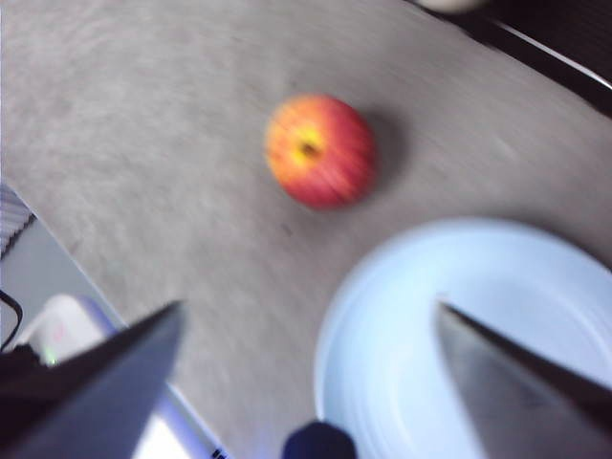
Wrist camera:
which way from the plate at (507, 282) is the gripper in the image, left or right?
Answer: Left
Would the apple be too far away for the gripper fingertips to reach if they can move at most 40 cm in a straight line?
Answer: No
To bring the apple over to the plate at (507, 282), does the robot need to move it down or up in the image?
Answer: Down
